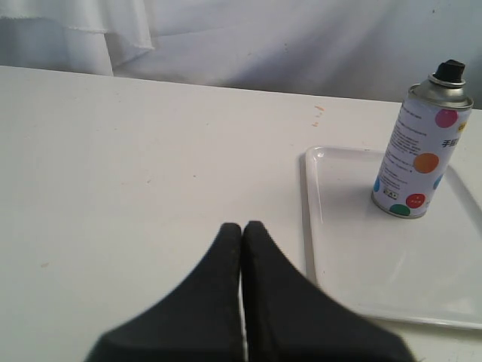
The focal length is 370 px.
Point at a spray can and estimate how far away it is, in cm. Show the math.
Position in the image: (435, 108)
Edges: (396, 216), (454, 60)
Apparent size = √((454 − 396)² + (216 − 60)²) = 166 px
True size ≈ 16.2 cm
Depth = focal length × true size / apparent size = 370 × 16.2 / 166 = 36.1 cm
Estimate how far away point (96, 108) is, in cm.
58.3
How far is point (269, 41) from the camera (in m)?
0.78
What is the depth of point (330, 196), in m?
0.42
